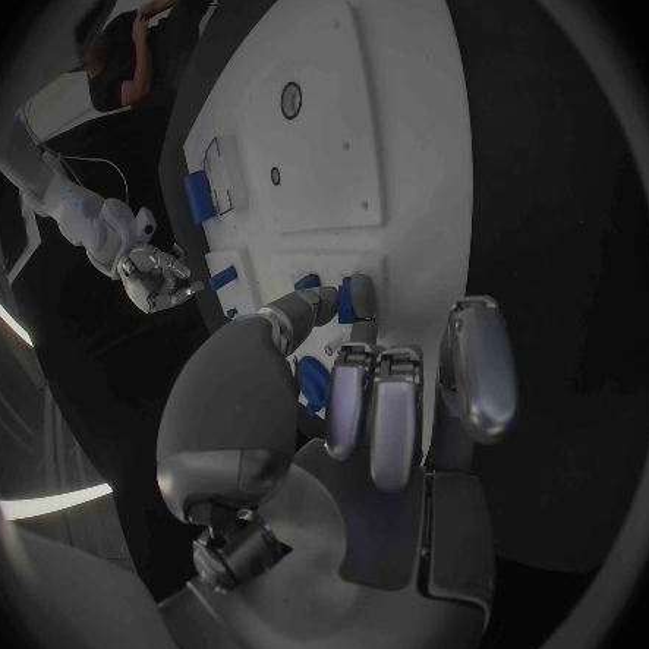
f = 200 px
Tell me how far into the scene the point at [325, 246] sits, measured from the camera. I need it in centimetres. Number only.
15.5
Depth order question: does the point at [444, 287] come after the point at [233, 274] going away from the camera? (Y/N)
N
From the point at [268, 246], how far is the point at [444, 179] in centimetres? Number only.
17.4
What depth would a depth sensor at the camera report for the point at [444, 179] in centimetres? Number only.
8.3
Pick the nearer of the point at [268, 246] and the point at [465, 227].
point at [465, 227]
